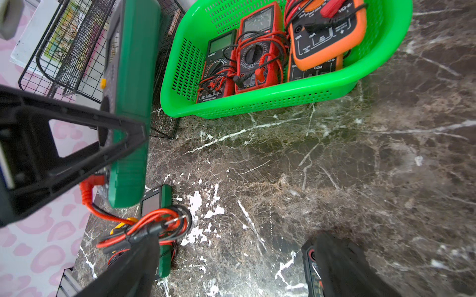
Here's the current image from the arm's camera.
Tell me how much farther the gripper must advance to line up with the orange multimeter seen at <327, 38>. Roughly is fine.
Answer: Close to 6 in.
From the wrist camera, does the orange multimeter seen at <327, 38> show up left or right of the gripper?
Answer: Right, that's it.
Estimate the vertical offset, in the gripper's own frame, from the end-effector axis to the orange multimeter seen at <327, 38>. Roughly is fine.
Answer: Go 4 in up.
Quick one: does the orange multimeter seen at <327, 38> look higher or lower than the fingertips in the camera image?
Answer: In the camera image, the orange multimeter seen at <327, 38> appears higher than the fingertips.
